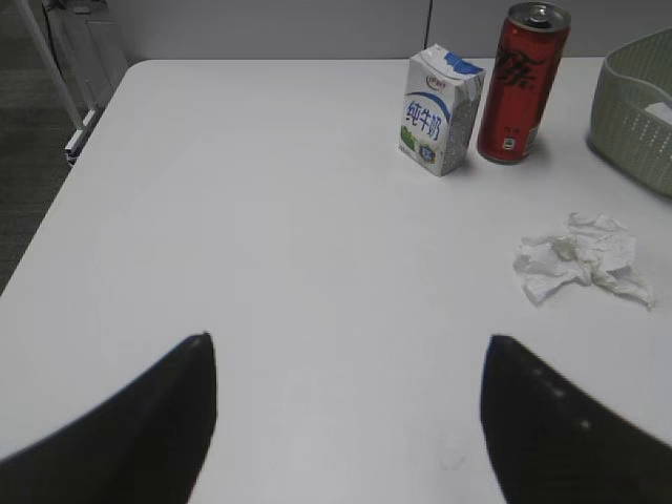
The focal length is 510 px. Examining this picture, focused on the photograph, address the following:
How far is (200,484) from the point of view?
0.32m

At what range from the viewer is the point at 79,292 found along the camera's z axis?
41.9cm

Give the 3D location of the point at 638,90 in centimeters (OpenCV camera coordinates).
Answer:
(26.5, -13.0, 46.1)

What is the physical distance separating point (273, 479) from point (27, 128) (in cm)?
182.2

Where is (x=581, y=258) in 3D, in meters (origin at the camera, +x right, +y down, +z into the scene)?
(0.204, 0.018, 0.436)

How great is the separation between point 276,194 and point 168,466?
420mm

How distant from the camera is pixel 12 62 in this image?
205.0 centimetres

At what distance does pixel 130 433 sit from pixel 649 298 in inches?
17.18

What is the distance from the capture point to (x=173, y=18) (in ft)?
2.10

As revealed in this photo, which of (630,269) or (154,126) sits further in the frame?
(154,126)

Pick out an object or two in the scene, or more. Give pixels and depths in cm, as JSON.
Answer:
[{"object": "can", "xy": [522, 81], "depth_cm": 46.5}, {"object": "carton", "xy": [439, 109], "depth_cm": 48.1}]

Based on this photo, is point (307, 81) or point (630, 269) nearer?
point (630, 269)

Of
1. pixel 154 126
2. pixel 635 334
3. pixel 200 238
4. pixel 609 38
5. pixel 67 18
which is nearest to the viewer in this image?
pixel 635 334

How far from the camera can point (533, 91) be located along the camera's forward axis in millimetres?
470

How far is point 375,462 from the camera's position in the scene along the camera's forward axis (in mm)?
328

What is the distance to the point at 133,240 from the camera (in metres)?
0.46

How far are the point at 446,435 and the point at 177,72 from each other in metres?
0.54

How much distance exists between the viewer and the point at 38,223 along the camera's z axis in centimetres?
144.4
